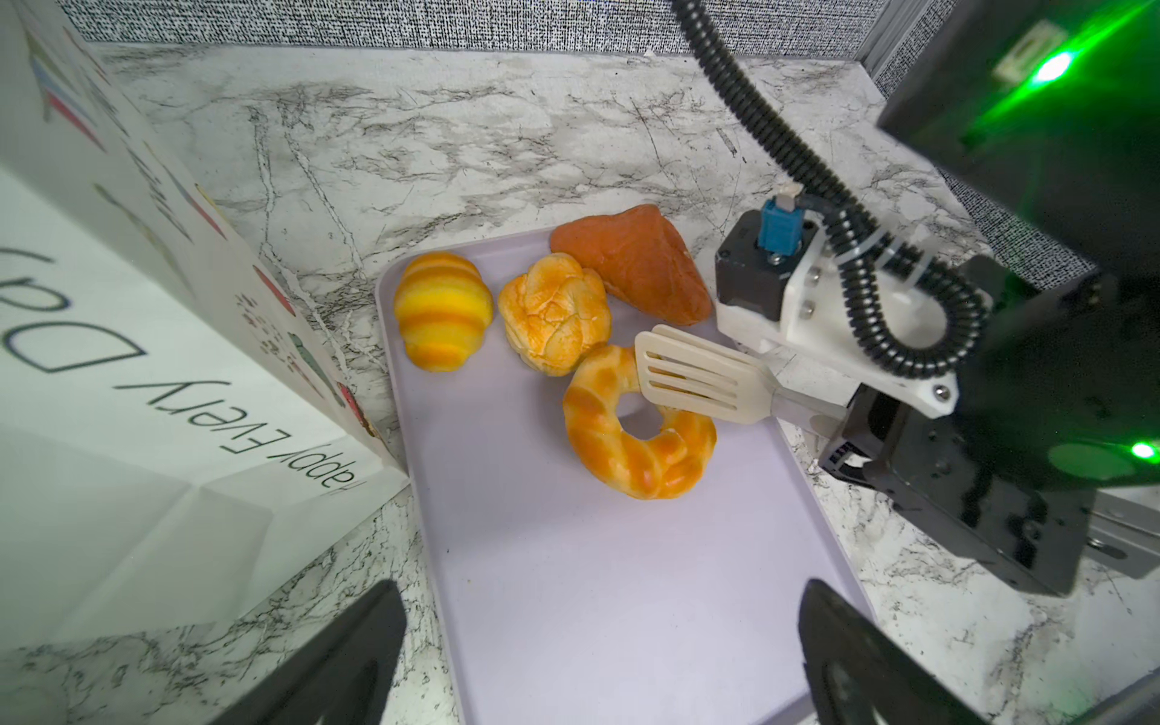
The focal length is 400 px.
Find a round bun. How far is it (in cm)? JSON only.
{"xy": [553, 303], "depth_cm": 29.2}
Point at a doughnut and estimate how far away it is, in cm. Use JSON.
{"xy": [658, 466], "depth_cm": 25.0}
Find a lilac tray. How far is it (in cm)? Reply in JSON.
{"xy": [618, 608], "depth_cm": 26.1}
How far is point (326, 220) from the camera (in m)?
0.34
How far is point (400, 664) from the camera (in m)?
0.23
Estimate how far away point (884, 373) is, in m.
0.14
